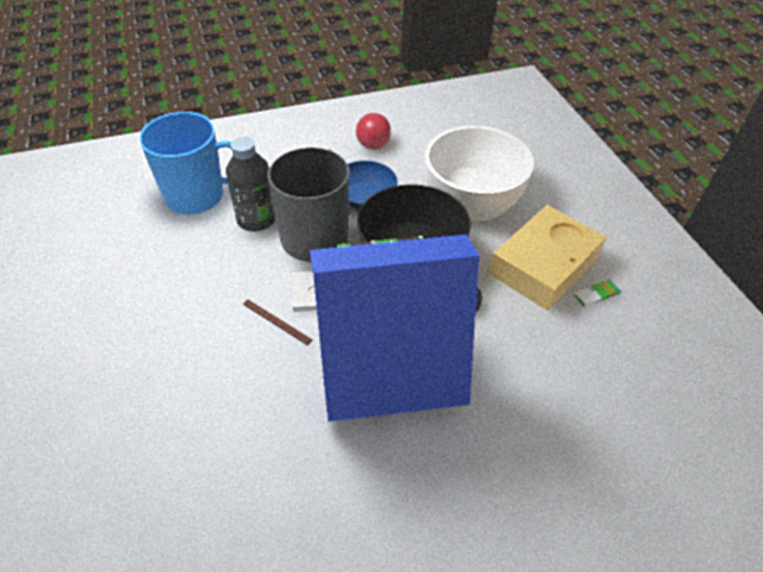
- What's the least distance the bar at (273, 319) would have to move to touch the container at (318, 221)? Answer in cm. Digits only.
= 9
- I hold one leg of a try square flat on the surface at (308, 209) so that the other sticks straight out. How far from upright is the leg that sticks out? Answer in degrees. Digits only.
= 89
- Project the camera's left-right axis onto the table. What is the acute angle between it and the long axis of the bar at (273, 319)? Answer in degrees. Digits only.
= 35
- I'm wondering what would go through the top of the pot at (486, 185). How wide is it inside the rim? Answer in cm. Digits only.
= 14
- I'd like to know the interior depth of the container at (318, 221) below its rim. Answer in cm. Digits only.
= 11
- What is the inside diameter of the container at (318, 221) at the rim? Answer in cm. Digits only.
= 10
